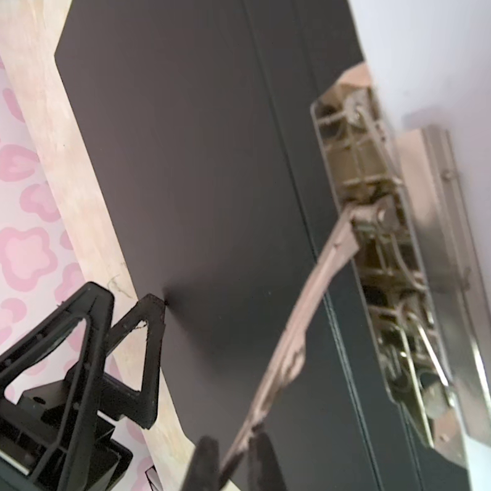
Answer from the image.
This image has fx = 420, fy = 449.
Measured along its longest side, the metal clip is about 9 centimeters.
